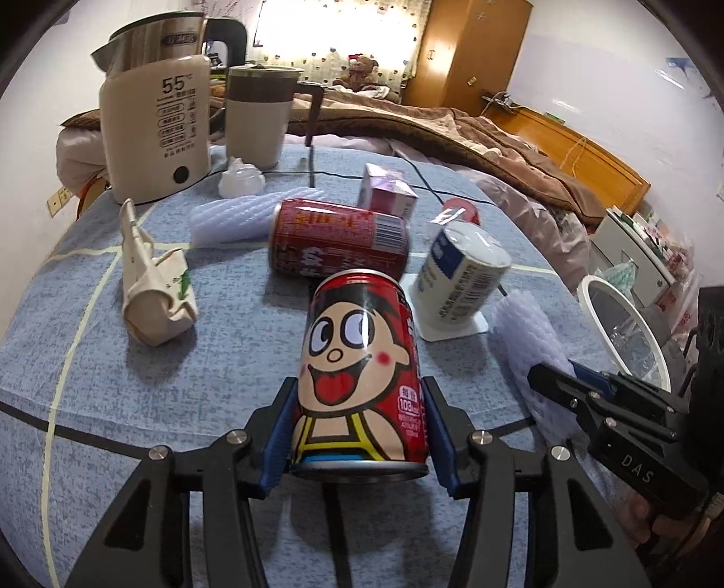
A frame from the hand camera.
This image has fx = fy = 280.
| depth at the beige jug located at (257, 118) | 24 cm |
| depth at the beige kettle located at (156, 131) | 18 cm |
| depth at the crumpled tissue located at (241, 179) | 22 cm |
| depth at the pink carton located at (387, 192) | 19 cm |
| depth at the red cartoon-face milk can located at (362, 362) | 9 cm |
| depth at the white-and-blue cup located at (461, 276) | 15 cm |
